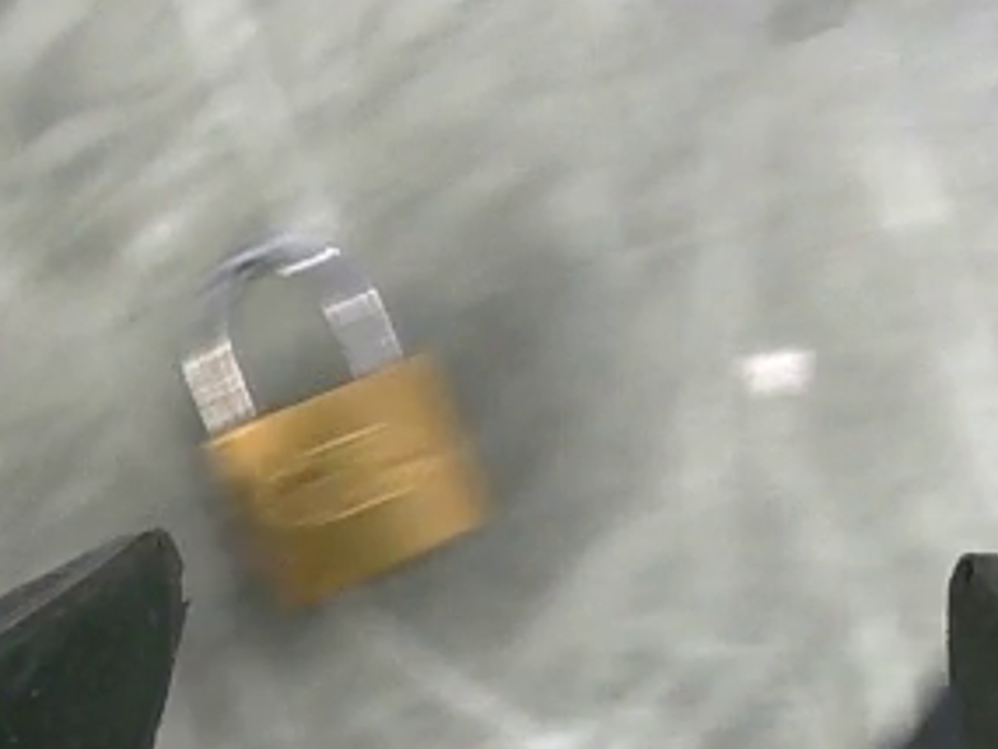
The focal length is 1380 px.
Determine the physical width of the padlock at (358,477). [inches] Around 1.5 in.
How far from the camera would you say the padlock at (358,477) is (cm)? Around 22.4 cm.
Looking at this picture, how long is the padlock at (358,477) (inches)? Around 2.3 in.
